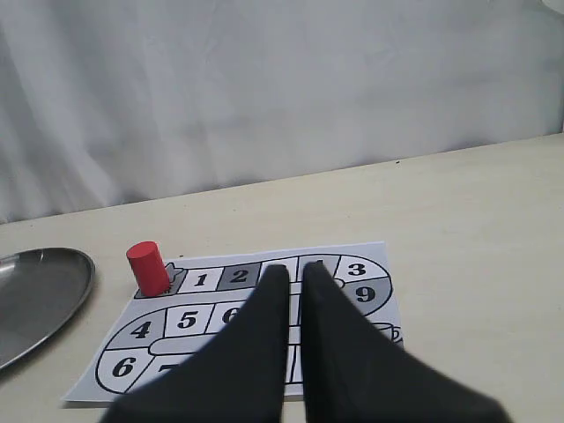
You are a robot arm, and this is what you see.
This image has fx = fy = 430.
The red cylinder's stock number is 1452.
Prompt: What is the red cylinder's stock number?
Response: 1452

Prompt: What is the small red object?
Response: It is a small red cylinder that stands upright.

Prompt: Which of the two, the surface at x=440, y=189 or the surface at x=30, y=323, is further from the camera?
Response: The surface at x=440, y=189, by depth.

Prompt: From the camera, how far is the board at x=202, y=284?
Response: Somewhere near 51 centimeters.

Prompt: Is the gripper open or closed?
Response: The dark gripper shape at the bottom is too unclear to tell whether it is open or closed.

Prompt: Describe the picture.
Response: A white sheet with black rectangles and numbers lies on a pale surface, with a red cylinder at its corner, a round dark metallic object to the left, a light grey wall behind and a dark gripper shape in front.

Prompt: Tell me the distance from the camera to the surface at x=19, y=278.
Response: The surface at x=19, y=278 sits about 59 centimeters away.

